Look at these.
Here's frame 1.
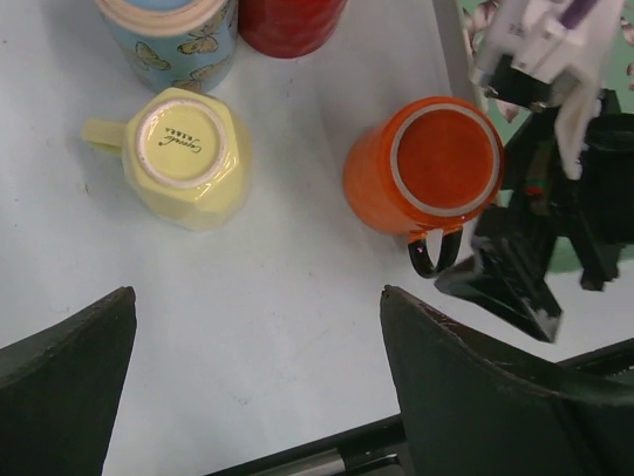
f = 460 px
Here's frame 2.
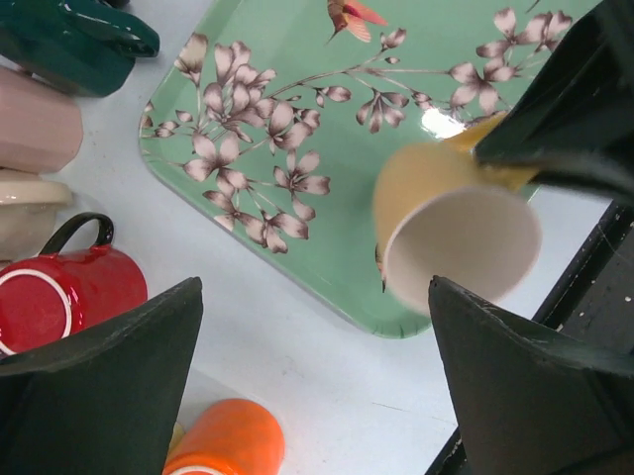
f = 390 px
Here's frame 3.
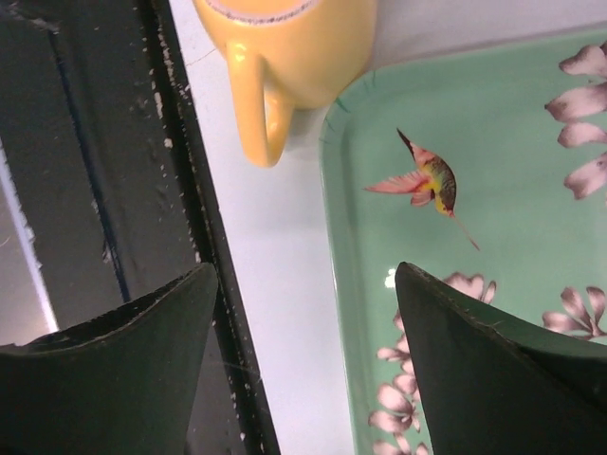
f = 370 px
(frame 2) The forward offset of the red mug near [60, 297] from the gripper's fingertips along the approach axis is 6 centimeters.
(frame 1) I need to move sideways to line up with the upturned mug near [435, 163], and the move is 11 centimeters to the right.
